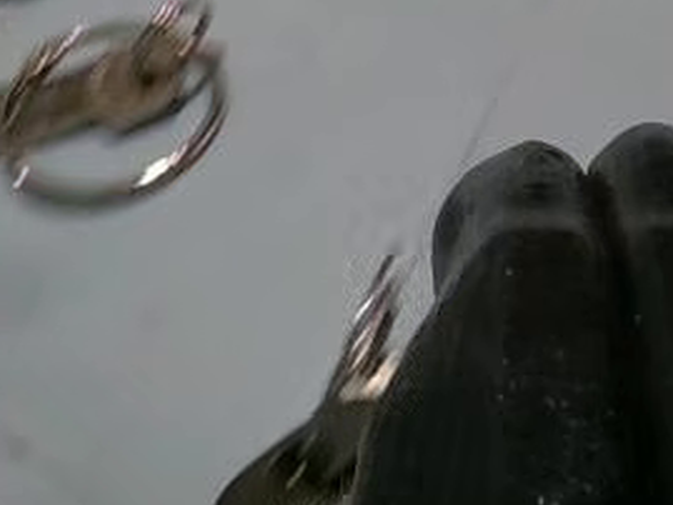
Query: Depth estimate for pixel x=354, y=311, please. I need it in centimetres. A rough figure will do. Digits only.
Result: 16
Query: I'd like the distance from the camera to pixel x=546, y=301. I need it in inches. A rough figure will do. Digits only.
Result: 3
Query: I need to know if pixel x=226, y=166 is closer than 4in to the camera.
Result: No
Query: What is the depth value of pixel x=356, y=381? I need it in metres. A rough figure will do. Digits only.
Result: 0.16
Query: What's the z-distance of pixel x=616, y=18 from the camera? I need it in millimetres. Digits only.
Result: 189
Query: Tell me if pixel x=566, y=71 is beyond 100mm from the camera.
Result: Yes
